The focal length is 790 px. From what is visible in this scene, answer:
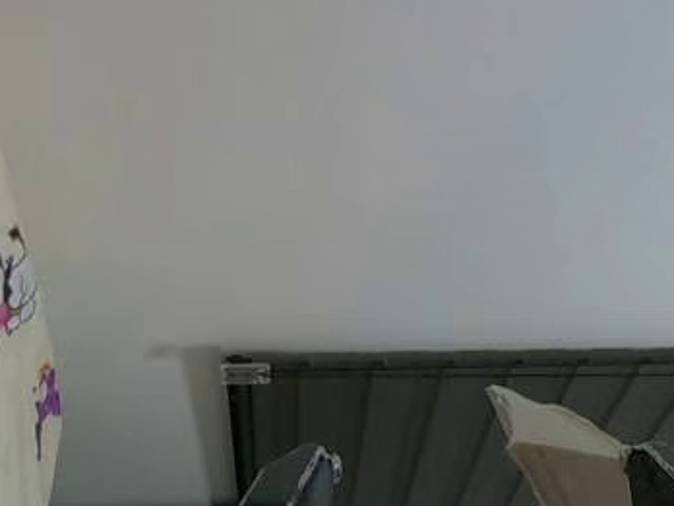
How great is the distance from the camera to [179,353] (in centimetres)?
123.2

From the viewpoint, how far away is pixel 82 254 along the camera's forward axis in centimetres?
108.5

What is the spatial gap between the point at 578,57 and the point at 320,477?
875mm

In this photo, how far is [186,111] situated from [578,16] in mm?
446

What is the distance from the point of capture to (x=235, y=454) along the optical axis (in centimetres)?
138.1

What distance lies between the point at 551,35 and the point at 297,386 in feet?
2.158

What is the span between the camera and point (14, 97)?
3.066ft

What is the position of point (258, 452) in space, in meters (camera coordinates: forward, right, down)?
(1.377, -0.137, 0.349)

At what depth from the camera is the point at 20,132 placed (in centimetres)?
96.2

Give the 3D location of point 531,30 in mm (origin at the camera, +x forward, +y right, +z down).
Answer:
(871, 212, -240)

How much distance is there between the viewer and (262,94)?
92.6 centimetres

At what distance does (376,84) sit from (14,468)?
666mm

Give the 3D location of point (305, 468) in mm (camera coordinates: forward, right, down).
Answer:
(101, -4, 28)

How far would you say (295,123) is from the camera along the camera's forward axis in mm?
950

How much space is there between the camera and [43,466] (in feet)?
3.668

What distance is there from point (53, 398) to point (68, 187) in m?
0.333

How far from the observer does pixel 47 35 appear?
89.3 centimetres

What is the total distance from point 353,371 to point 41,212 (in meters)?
0.496
